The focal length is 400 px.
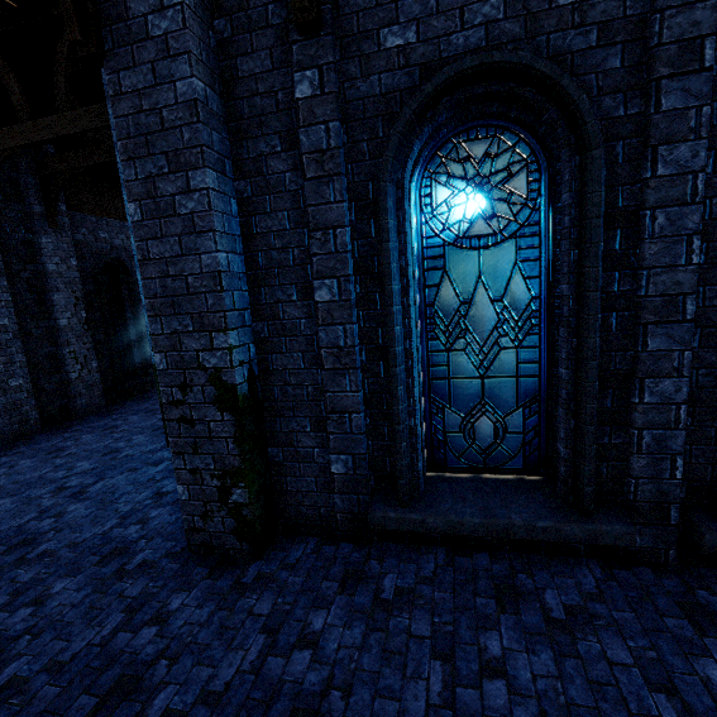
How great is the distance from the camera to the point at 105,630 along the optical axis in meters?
3.63

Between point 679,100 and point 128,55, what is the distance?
189 inches

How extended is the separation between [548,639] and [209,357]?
3974 mm

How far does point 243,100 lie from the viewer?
4162 mm

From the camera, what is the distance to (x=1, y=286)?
9.50 meters

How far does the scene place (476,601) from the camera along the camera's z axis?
12.2ft

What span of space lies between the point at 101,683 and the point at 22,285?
1074cm

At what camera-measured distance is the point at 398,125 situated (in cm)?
363

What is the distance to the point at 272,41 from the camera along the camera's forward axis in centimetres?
401

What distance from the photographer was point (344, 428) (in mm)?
4467

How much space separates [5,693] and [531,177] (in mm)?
6396

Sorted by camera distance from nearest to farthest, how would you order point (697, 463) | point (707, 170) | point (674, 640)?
point (674, 640) < point (707, 170) < point (697, 463)

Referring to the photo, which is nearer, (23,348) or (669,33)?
(669,33)

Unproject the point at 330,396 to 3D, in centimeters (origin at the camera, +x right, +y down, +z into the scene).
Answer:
(-31, 42, 444)

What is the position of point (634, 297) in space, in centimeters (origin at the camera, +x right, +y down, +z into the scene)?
(246, -54, 371)

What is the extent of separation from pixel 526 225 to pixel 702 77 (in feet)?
5.12

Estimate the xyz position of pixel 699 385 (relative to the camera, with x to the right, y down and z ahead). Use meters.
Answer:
(3.05, 0.24, 3.71)

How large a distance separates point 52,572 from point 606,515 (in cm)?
603

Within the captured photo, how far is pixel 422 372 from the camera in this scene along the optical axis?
15.2ft

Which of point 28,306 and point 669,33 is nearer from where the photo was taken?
point 669,33

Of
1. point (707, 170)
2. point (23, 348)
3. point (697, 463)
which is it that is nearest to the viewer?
point (707, 170)

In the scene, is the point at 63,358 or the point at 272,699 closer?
the point at 272,699

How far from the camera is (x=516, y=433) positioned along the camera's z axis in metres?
4.52
